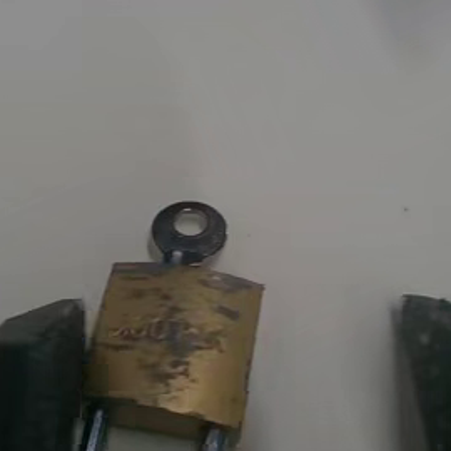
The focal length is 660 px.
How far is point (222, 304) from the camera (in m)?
0.097
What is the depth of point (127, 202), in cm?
12.0
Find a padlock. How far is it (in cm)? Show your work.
Pixel: (176, 324)
Edge pixels: (87, 370), (245, 394)
Apparent size = sqrt((245 - 87)^2 + (394 - 370)^2) = 160 px
Actual size: about 2.3 cm
Depth = focal length * actual size / apparent size = 660 * 2.3 / 160 = 9.5 cm
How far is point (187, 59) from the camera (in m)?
0.138
